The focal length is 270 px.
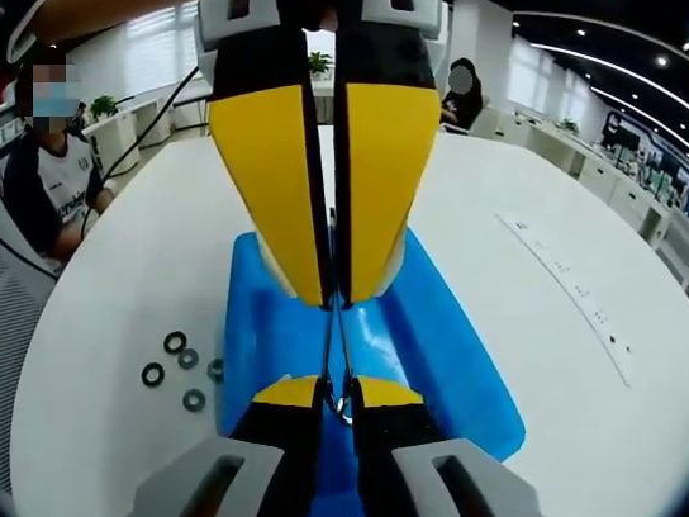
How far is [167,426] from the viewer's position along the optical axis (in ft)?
0.363

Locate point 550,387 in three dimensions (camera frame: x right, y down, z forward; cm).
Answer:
(15.7, 9.8, 14.1)

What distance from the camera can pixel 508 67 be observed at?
2915 millimetres

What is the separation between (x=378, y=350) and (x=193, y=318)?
0.137m

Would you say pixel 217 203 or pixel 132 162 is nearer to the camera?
pixel 217 203

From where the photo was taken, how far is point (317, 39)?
2781 millimetres

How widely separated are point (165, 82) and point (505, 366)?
478.8 centimetres

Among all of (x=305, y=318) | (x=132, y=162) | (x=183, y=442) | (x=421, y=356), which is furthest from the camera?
(x=132, y=162)

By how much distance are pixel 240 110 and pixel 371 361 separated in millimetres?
154

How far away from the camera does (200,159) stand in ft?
1.402

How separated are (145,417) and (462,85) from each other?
240.7cm

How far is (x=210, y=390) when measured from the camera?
0.136 m

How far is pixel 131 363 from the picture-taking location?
136 mm

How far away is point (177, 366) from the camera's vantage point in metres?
0.143

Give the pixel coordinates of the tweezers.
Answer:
(346, 354)

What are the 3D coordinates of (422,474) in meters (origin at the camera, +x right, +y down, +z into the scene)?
(0.019, 0.051, 0.046)

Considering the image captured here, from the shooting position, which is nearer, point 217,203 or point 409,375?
point 409,375

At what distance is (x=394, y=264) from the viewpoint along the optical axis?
0.062 m
